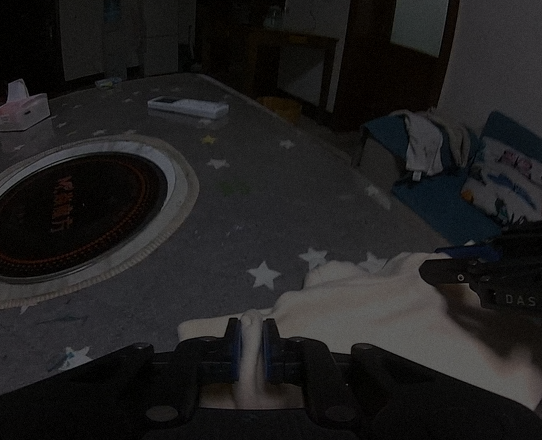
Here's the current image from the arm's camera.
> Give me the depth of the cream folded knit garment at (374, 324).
172 mm
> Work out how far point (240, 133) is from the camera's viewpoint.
442 mm
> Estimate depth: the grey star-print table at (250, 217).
279 mm
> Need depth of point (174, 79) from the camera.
731 mm
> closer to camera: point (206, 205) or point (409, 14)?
point (206, 205)
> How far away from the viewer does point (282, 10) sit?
2263 mm
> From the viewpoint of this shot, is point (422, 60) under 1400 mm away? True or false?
false
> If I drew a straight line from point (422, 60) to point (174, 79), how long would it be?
1817 mm
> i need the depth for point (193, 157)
366 mm
